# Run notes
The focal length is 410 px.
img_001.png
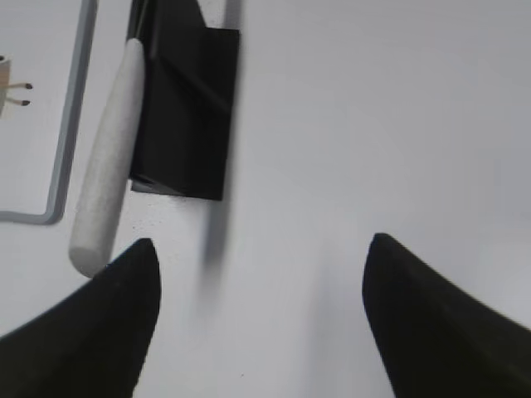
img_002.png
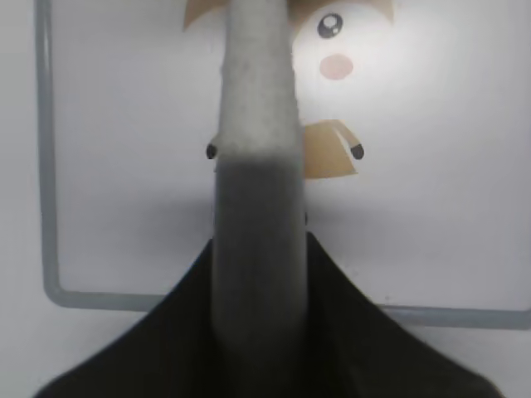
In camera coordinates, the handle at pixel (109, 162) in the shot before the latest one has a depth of 0.206m.
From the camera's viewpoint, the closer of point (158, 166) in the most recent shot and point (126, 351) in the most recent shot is point (126, 351) in the most recent shot.
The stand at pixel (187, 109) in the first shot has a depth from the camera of 0.310m.
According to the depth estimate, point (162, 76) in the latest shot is 0.178m from the camera.
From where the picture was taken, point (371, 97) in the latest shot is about 0.165m away.
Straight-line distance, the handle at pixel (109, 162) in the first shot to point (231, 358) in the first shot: 0.199m.
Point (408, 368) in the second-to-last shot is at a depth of 0.092m.
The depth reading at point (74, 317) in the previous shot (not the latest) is 0.078m.
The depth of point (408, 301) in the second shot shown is 0.167m.
